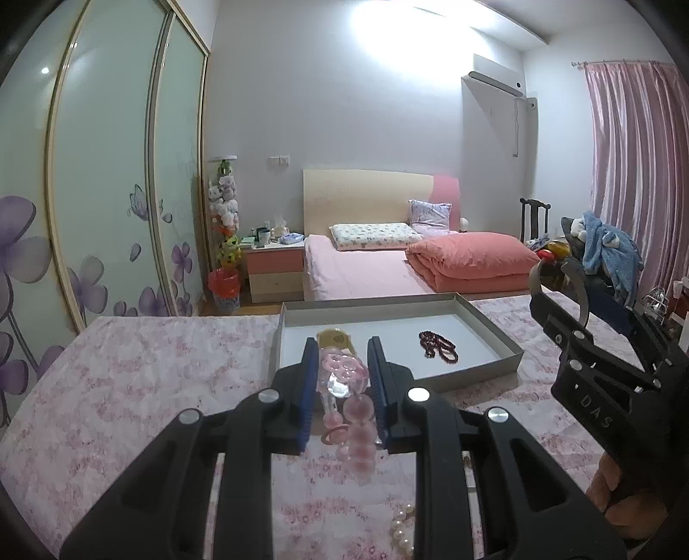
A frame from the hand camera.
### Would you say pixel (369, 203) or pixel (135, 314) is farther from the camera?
pixel (369, 203)

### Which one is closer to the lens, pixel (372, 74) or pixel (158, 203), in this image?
pixel (158, 203)

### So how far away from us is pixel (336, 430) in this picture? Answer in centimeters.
10 centimeters

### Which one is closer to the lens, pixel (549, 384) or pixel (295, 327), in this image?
pixel (549, 384)

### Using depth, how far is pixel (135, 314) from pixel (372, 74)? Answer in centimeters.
250 centimeters

